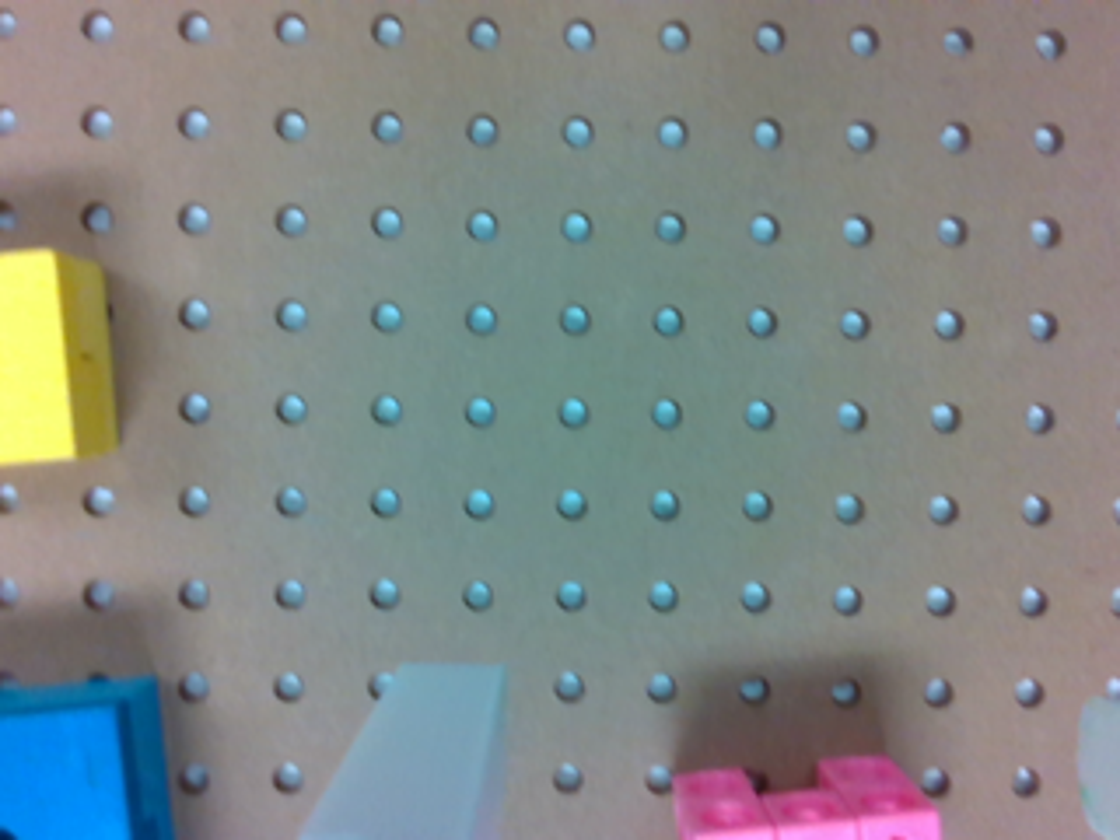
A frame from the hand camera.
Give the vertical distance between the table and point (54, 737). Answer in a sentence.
It's 28mm up.
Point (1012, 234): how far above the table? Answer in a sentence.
It's 0mm up.
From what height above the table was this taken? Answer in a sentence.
It's 281mm up.
